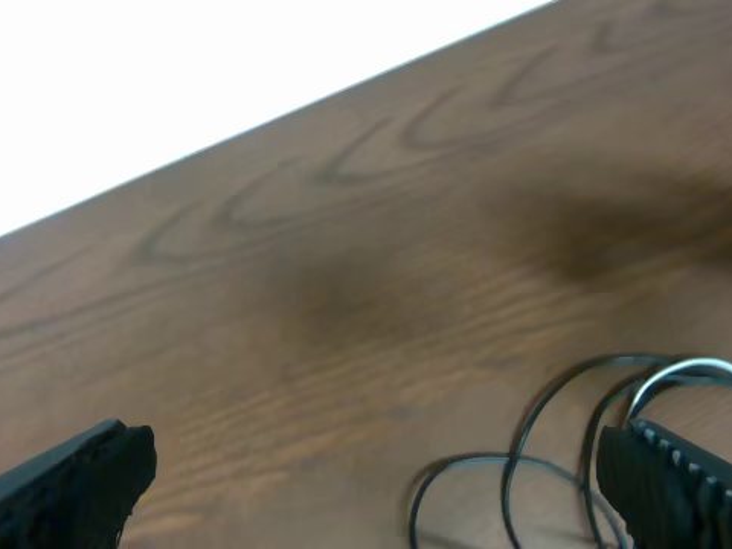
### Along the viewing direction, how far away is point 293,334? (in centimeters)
42.8 centimeters

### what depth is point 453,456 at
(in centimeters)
36.6 centimeters

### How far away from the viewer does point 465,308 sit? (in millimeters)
416 millimeters

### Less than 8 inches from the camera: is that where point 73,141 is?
no

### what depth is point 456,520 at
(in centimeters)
34.7 centimeters

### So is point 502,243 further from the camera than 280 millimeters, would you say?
yes

